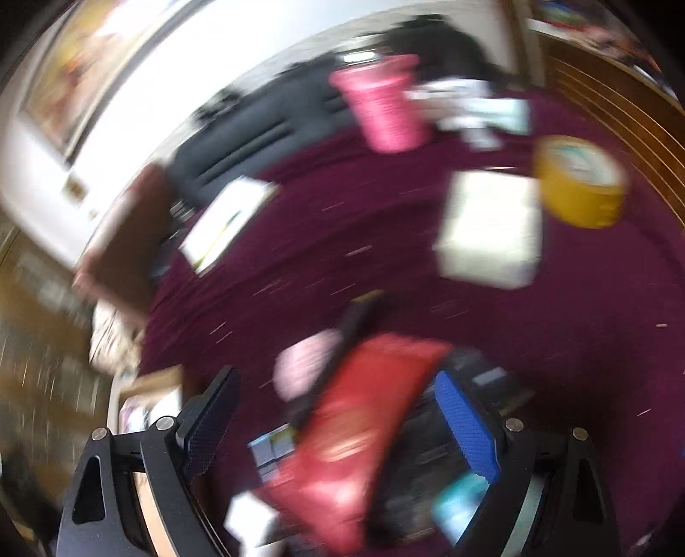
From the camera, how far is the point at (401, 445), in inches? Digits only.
6.1

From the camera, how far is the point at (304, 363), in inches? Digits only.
8.8

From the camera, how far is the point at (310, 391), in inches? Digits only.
8.0

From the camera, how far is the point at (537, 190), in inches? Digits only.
8.9

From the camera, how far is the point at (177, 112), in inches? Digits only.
43.1

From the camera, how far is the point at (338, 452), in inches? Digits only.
6.4

